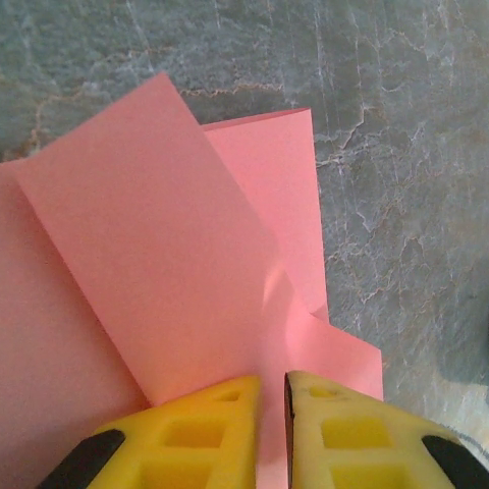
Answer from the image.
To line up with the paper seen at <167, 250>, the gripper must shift left.
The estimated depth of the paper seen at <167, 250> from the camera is 7.3 cm.
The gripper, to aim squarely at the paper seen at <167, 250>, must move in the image up.
